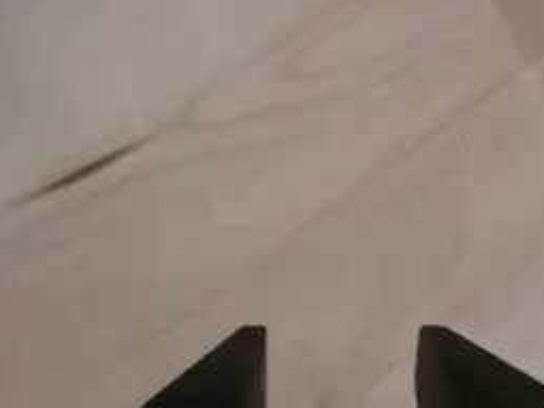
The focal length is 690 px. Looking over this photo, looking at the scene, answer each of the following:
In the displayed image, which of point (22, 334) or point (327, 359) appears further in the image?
point (327, 359)

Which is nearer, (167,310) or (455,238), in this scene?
(167,310)

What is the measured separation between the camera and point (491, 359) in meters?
0.090

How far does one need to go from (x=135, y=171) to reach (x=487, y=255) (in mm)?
105

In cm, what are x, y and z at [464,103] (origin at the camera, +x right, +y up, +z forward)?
(5.6, 2.9, 20.1)

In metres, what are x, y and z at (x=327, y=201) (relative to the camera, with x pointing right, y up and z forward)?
(0.015, 0.000, 0.188)

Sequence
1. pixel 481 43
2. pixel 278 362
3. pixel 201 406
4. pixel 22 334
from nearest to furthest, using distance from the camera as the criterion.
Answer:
1. pixel 201 406
2. pixel 22 334
3. pixel 278 362
4. pixel 481 43

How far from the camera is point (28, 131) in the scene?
0.537 ft

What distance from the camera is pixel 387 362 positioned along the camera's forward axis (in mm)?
193

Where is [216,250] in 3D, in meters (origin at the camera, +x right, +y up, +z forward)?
(-0.014, -0.012, 0.178)

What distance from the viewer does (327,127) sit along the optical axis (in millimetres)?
188

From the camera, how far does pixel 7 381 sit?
0.530 ft

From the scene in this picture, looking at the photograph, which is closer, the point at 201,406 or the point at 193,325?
the point at 201,406

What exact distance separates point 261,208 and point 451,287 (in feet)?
0.204

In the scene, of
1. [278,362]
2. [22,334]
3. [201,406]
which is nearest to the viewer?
[201,406]

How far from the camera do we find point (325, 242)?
0.615 ft

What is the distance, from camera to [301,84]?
7.30 inches

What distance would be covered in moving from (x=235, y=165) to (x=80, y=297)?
5.1 cm

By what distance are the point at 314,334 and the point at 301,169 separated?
0.146ft

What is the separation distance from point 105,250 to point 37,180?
0.023m

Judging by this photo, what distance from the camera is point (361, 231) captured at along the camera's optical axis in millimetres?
191

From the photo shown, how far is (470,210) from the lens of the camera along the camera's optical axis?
20.2 centimetres

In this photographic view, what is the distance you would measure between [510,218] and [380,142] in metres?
0.049
